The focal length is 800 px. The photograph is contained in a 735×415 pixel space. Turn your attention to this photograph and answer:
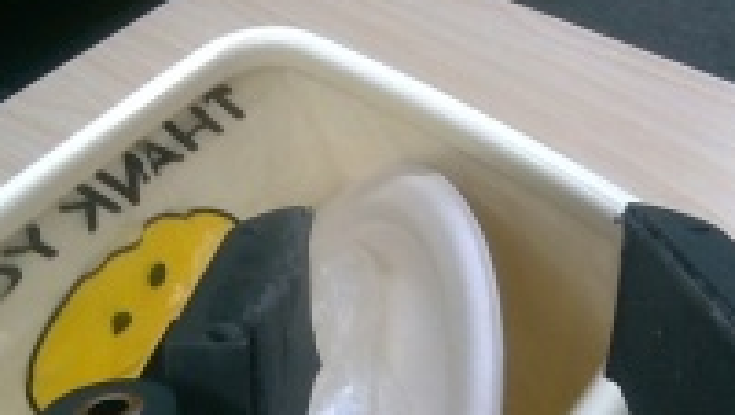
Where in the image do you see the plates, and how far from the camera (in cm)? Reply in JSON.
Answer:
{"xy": [406, 321], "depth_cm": 20.4}

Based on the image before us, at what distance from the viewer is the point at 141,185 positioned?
0.242m

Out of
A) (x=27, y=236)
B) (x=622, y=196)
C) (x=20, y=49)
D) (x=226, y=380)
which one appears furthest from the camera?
(x=20, y=49)

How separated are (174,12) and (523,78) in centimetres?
24.4

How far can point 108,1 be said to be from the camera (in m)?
1.404

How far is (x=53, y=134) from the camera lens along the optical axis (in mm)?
468

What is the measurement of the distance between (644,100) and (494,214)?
24.3cm

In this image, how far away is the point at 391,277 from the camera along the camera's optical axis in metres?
0.220

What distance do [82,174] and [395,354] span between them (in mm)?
101

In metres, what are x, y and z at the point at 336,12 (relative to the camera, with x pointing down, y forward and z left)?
(-0.126, 0.518, 0.020)

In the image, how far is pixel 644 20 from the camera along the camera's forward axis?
1510 millimetres

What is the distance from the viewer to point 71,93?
19.44 inches

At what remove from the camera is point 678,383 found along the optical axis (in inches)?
3.25

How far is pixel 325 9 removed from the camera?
0.522 metres

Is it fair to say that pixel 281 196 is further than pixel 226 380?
Yes

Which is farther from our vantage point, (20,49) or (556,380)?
(20,49)

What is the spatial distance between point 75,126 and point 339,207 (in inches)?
10.60

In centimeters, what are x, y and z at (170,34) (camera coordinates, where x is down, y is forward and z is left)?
(-11.2, 52.4, 12.7)
